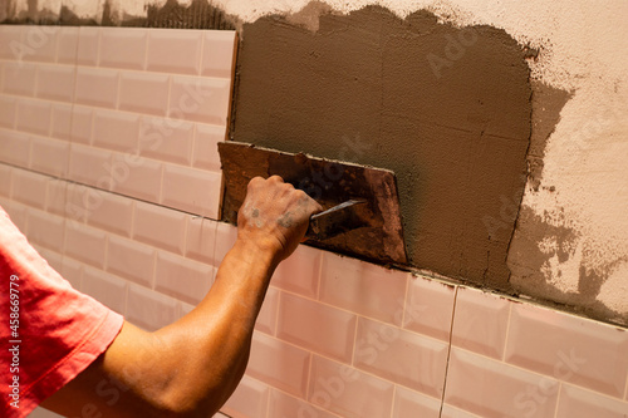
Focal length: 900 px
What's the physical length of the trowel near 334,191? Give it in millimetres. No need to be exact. Around 260 mm
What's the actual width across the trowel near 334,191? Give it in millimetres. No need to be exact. Around 113 mm
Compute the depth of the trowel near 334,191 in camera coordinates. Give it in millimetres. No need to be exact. Around 1180 mm
